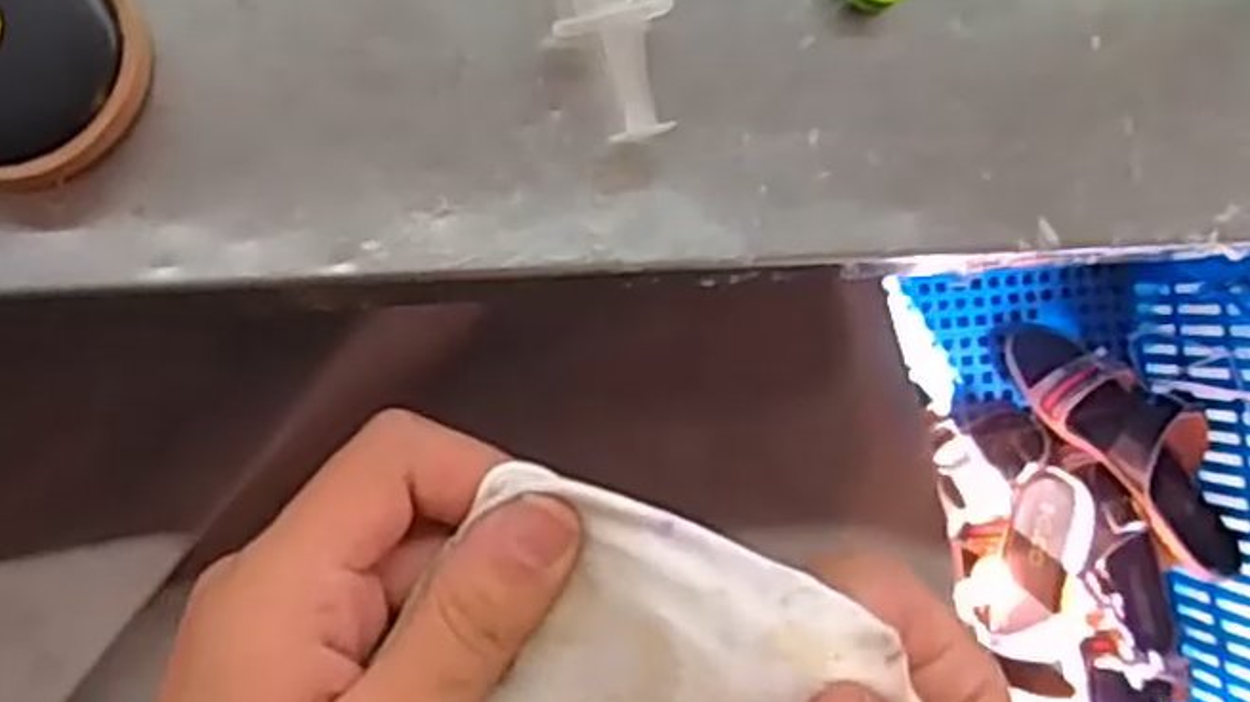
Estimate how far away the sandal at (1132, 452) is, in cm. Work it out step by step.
Edge pixels: (1008, 327), (1239, 571)
True span ≈ 28.9 cm
Apparent span = √((1239 − 1008)² + (571 − 327)²) = 336 px
Focal length ≈ 1170 px
Depth = focal length × true span / apparent span = 1170 × 28.9 / 336 = 100.6 cm
